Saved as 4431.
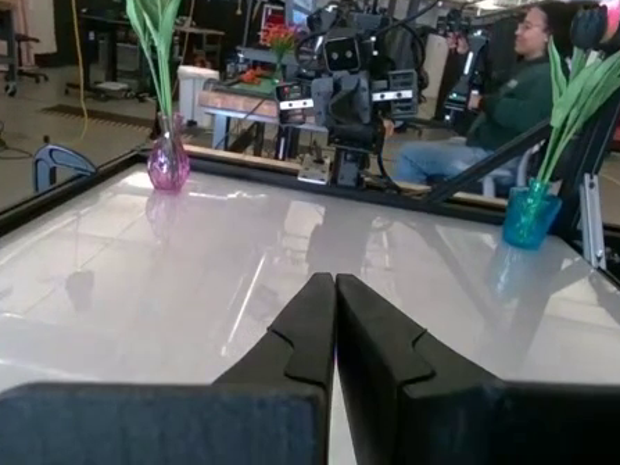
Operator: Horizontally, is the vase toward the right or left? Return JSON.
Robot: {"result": "right"}
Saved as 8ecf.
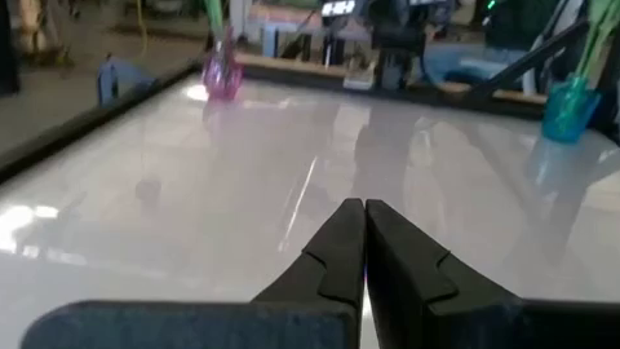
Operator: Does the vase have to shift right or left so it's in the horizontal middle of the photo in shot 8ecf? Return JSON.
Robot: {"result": "left"}
